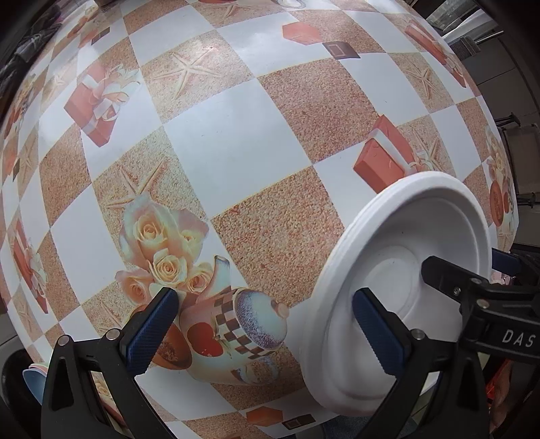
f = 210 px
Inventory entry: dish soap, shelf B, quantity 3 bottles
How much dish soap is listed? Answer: 3 bottles
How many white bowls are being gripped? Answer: One bowl
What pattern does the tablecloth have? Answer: Checkered
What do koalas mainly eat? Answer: Eucalyptus leaves
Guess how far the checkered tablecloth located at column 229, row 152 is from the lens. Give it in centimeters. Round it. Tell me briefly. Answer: About 12 cm.
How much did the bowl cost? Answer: Can't tell from the photo
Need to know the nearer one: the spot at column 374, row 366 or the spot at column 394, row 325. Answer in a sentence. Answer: The nearer one is the spot at column 394, row 325.
